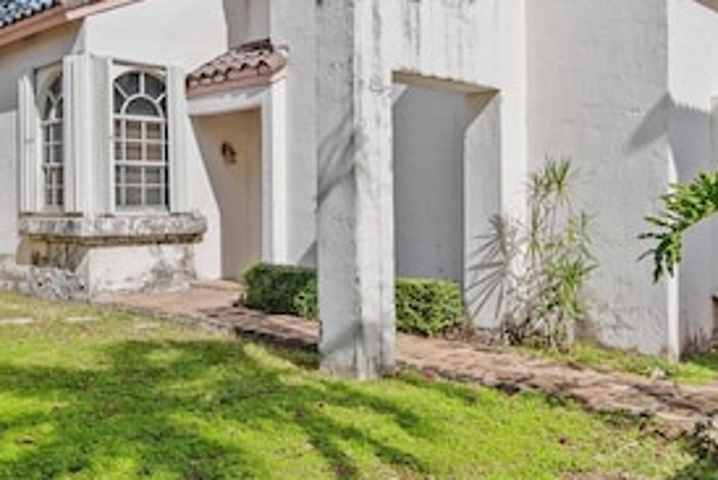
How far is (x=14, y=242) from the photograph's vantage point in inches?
569

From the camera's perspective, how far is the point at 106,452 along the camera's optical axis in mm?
5573

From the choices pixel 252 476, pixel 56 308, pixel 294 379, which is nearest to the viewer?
pixel 252 476

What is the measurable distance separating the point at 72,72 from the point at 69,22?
896mm

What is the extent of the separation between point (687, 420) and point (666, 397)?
70 cm

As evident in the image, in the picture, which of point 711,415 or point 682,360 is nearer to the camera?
point 711,415

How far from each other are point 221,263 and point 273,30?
4444 mm

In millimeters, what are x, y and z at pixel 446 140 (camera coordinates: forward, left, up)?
(10263, -1169, 1364)

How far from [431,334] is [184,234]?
572 centimetres

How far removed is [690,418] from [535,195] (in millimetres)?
3544

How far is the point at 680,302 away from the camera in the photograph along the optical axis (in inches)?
343

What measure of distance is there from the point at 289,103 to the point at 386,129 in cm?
476

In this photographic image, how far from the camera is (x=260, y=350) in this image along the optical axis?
898cm

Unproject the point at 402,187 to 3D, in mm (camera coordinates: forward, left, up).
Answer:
(10782, -593, 761)

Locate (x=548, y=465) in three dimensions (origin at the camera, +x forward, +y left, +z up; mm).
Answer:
(5552, -1352, -1612)

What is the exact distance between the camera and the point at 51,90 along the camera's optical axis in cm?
1342

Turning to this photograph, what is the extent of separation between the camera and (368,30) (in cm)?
765

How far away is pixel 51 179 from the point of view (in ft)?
44.4

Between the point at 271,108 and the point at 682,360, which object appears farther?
the point at 271,108

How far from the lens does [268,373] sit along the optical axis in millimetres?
7881

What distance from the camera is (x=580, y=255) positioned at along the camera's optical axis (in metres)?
8.94

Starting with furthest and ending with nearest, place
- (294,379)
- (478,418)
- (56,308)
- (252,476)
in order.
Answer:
(56,308) > (294,379) > (478,418) > (252,476)

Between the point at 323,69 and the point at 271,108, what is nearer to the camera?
the point at 323,69
